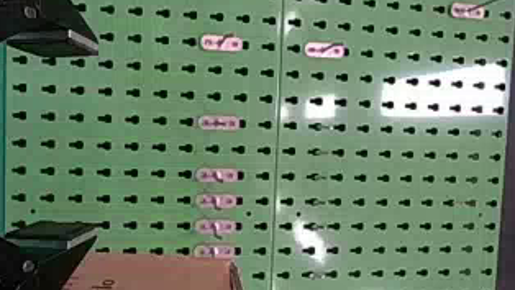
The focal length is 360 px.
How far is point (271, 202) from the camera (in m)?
0.693
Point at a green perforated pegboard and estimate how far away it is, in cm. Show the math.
Location: (363, 151)
Opposite edges: (9, 135), (504, 135)
Size in pixels = 504 - 9 = 495 px
True size ≈ 97.3 cm
Distance = focal length · true size / size in pixels = 360 · 97.3 / 495 = 70.8 cm
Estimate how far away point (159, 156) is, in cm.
66.1
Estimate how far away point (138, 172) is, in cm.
66.0
